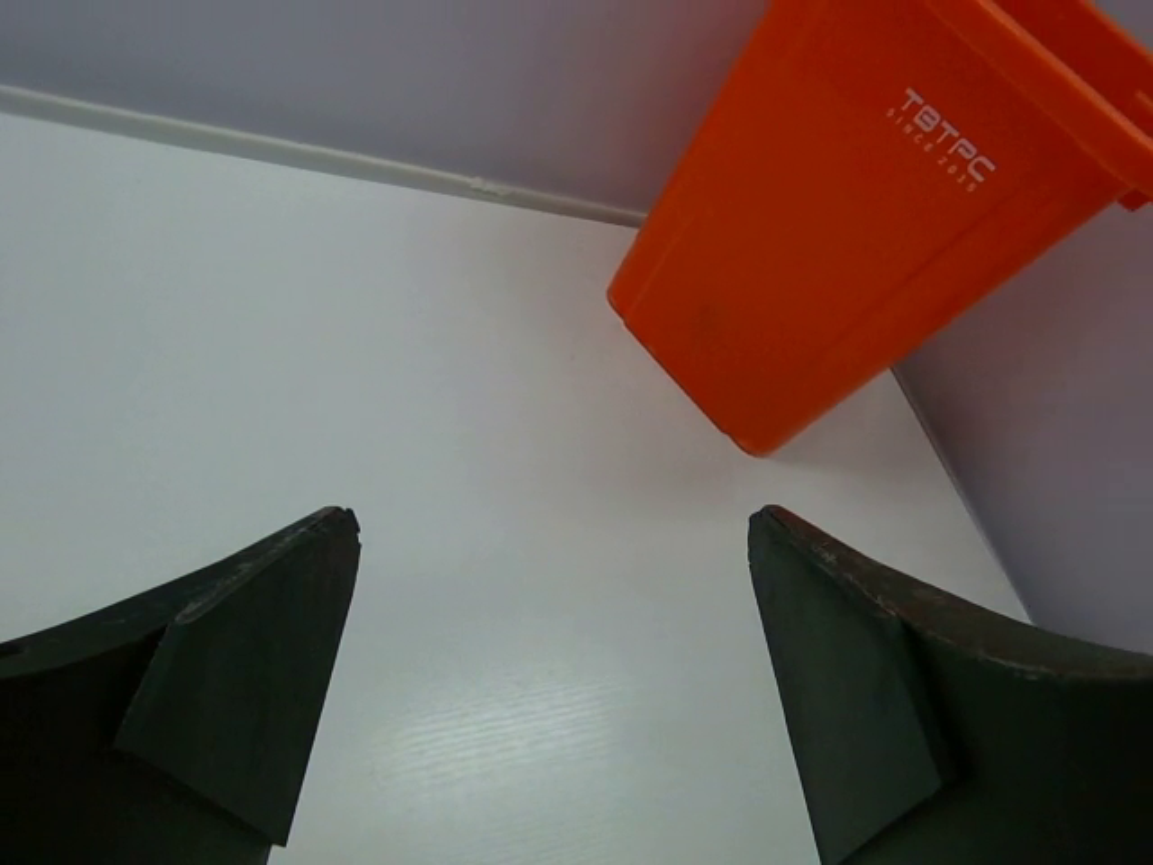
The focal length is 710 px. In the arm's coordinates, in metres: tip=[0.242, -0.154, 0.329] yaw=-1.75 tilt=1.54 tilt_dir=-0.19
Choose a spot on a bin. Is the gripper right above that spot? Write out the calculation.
Bin: at (890, 154)
Where the gripper would land: (330, 793)
Offset right in the image ≈ 0.247 m
Offset up in the image ≈ 0.357 m
Image right, in the arm's axes = (cos(yaw), sin(yaw)) = (cos(-1.75), sin(-1.75)) = (-0.178, -0.984)
Image up, in the arm's axes = (-sin(yaw), cos(yaw)) = (0.984, -0.178)
Move = offset right × image right + offset up × image up = 0.247 × (-0.178, -0.984) + 0.357 × (0.984, -0.178) = (0.307, -0.307) m
New position = tip + move = (0.242, -0.154) + (0.307, -0.307) = (0.549, -0.461) m
Distance to move = √(0.307² + (-0.307)²) = 0.434 m
Lined up (within 0.02 m)? 0.434 ≥ 0.02, so no
